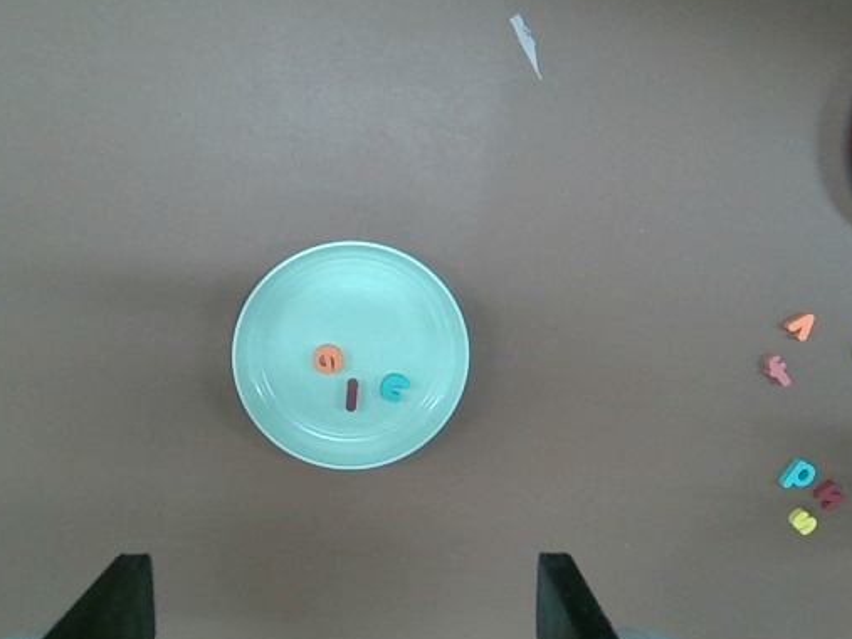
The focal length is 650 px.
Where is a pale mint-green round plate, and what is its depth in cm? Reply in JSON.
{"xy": [367, 298], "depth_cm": 55.8}
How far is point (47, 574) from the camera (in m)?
0.589
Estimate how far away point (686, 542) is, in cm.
63.7
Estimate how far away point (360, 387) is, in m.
0.572
